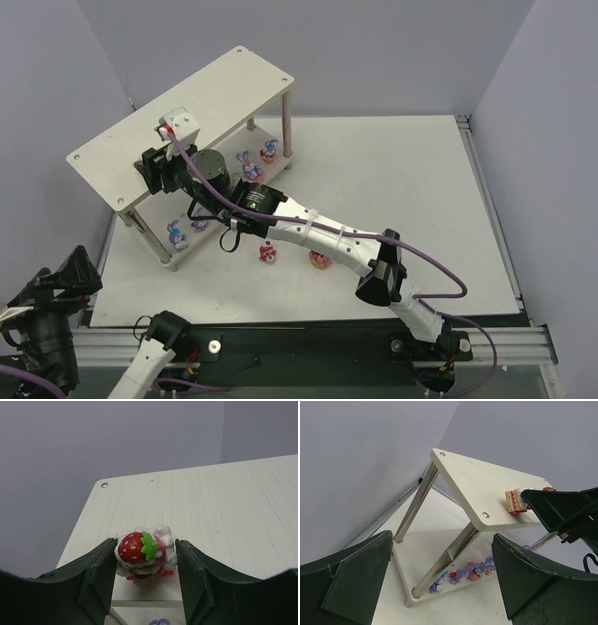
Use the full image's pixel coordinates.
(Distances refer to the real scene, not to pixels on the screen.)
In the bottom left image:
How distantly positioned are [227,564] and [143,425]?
1.175 ft

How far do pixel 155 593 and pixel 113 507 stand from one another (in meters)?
0.13

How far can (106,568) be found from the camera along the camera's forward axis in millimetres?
101

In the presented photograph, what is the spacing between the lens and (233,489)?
0.743 feet

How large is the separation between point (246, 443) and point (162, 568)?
0.58 metres

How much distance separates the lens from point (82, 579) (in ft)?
0.23

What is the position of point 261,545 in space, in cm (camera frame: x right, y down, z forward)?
(10.5, 3.0, 16.7)

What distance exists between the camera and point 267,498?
205 millimetres

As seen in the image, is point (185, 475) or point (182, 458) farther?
point (182, 458)

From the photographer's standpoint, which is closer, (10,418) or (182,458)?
(10,418)

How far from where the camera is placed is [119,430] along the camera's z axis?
1.259ft

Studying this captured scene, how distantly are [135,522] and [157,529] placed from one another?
7.7 centimetres

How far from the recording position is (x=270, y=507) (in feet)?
0.64

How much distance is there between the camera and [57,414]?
30.3cm

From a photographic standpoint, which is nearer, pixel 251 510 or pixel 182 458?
pixel 251 510

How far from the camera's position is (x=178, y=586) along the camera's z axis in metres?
0.16

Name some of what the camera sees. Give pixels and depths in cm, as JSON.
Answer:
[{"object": "red strawberry-topped bear", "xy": [139, 546], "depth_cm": 11.1}]

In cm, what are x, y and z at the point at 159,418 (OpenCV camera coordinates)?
(2.7, -22.2, 43.1)
